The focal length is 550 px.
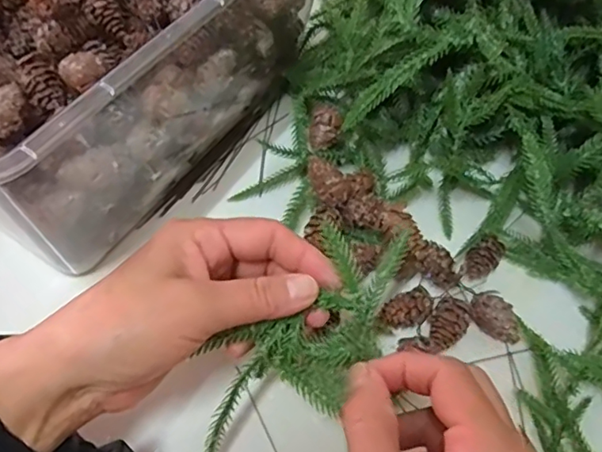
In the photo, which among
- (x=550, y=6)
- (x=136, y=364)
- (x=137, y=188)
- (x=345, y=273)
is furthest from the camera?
(x=550, y=6)

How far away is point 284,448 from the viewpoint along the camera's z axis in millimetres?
304

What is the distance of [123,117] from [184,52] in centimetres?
5.6

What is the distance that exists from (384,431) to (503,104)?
248 mm

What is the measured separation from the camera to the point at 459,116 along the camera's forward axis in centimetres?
35.9

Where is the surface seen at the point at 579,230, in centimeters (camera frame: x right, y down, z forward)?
(18.8, 0.3, 37.0)

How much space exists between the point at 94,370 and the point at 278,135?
24.8cm

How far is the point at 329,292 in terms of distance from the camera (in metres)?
0.264

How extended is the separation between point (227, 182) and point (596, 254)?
10.54 inches

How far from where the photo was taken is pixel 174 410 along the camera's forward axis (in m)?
0.311

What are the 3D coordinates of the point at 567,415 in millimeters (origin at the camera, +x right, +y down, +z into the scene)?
(154, 109, 316)

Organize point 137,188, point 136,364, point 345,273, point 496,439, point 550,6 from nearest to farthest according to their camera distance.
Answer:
1. point 496,439
2. point 136,364
3. point 345,273
4. point 137,188
5. point 550,6

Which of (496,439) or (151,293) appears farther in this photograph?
(151,293)

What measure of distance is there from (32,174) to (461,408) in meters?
0.252

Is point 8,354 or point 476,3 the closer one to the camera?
point 8,354

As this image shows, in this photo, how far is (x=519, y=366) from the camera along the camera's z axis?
1.110 feet

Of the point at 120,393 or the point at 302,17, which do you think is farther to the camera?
the point at 302,17

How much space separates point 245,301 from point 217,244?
3.4cm

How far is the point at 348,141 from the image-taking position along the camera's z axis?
39.7cm

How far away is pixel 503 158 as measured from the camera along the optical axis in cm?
42.0

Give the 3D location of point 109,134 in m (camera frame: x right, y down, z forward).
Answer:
(-0.112, -0.053, 0.320)

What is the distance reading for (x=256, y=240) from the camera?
0.267 metres

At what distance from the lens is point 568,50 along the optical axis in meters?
0.393
